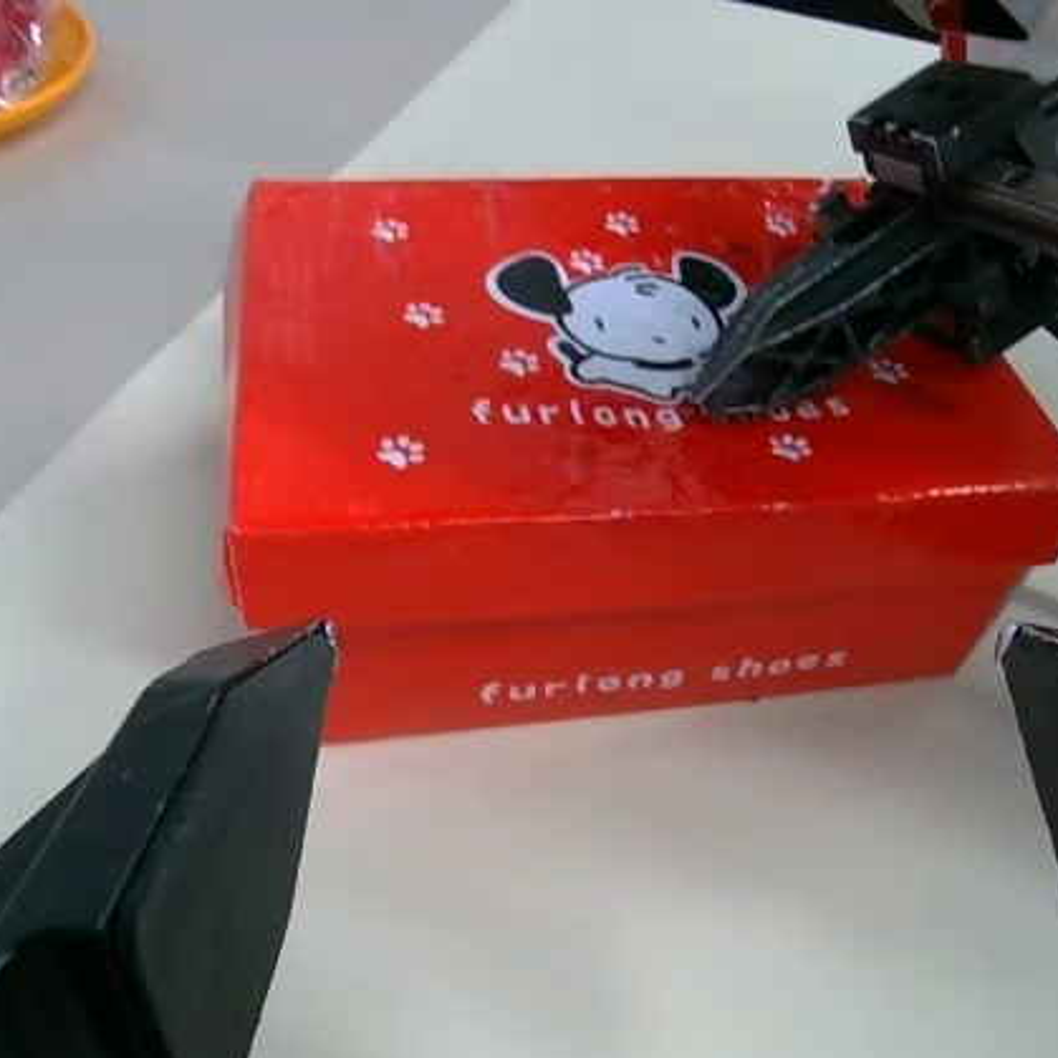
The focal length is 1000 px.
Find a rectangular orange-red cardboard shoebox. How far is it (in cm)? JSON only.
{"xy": [481, 478], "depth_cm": 21.0}
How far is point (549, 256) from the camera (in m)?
0.27
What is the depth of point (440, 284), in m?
0.25
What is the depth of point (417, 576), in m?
0.21
